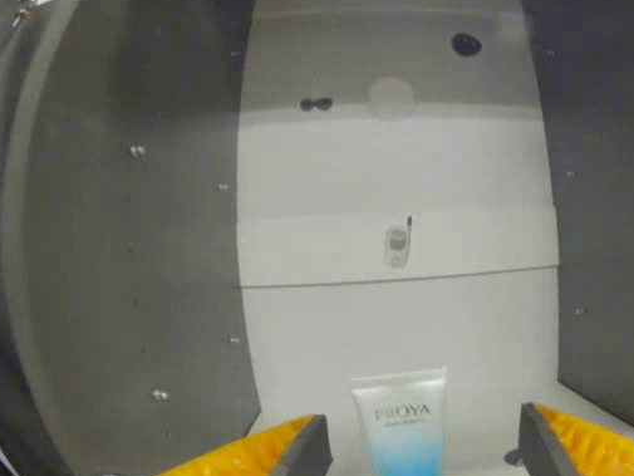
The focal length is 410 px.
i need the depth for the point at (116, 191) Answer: Looks like 0.209 metres.
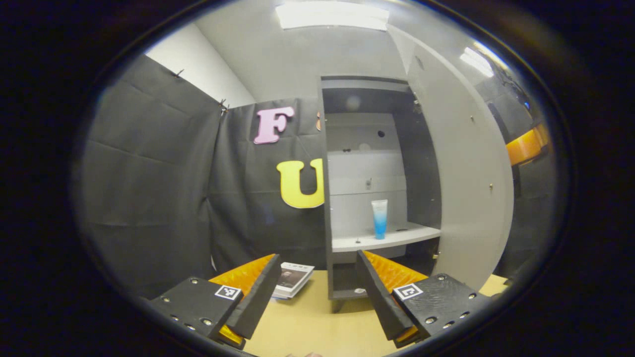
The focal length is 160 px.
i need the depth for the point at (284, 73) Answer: Looks like 1.809 metres.
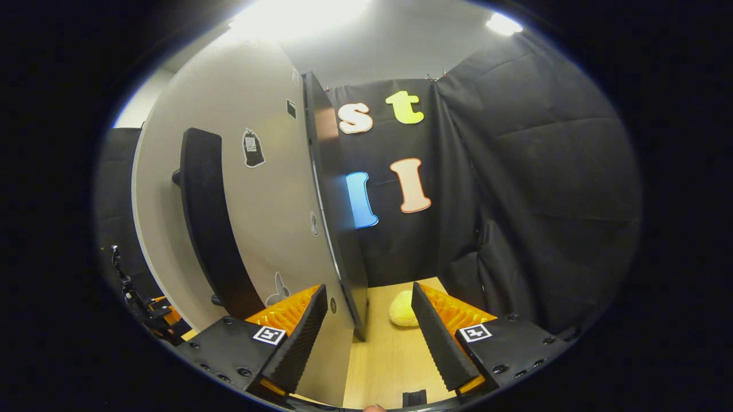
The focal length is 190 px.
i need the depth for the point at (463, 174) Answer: Looks like 0.722 metres.
